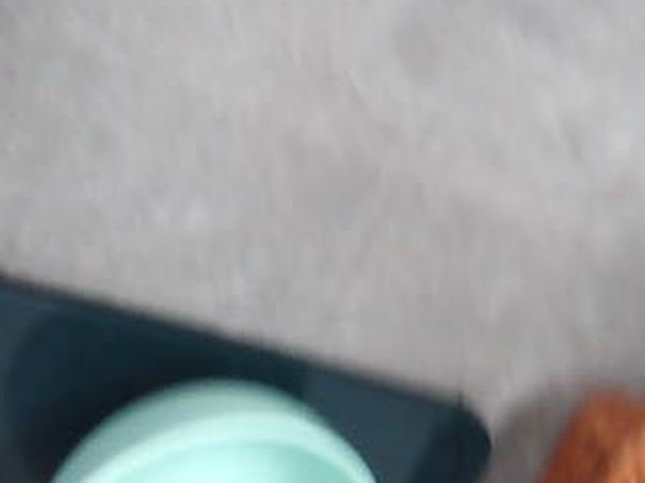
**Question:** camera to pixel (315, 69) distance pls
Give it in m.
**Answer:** 0.306 metres

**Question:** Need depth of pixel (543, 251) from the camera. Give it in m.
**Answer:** 0.369 metres

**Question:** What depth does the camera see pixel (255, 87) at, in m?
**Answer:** 0.304 metres

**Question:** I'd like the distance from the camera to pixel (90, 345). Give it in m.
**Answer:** 0.325 metres

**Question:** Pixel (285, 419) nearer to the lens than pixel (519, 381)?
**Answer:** yes

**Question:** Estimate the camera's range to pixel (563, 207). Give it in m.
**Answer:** 0.362 metres

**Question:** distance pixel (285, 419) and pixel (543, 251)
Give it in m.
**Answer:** 0.132 metres

